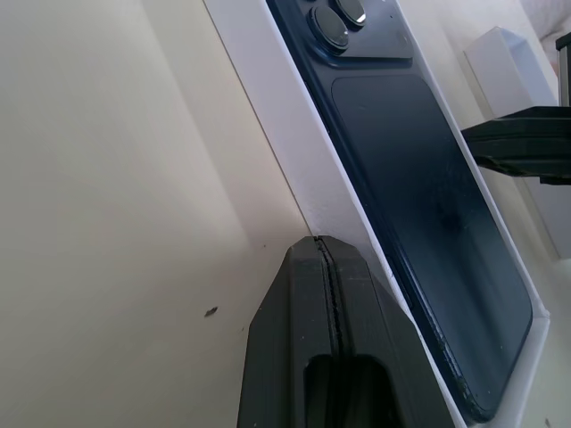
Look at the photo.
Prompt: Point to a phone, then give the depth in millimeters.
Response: (420, 204), 110 millimetres

